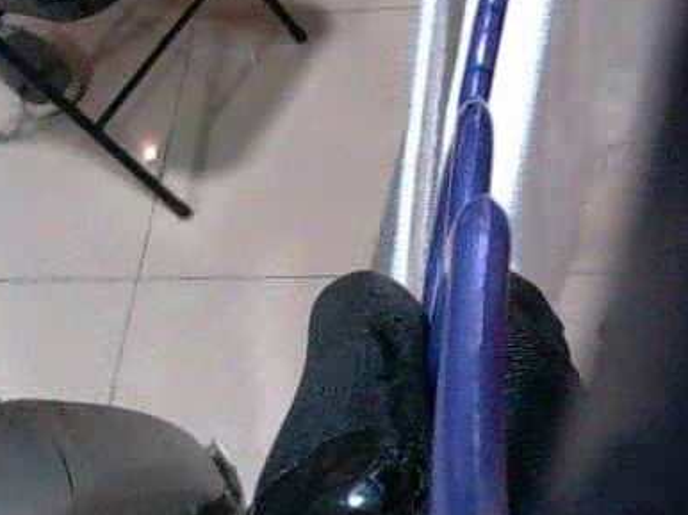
1. How distant is the purple bar seen at [469, 280] from the point at [141, 490]?
41.8 cm
2. Tell me the distance from the viewpoint to the point at [480, 380].
6.5 cm
3. In this photo, does the point at [485, 107] lie less than 17 cm from the point the shot was taken from?
Yes
4. closer to camera: the purple bar seen at [469, 280] or the point at [141, 490]?
The purple bar seen at [469, 280]
5. camera to the point at [221, 207] distance pls
104.8 cm
6. Find the distance between the point at [494, 353] and the camera.
6.7 cm
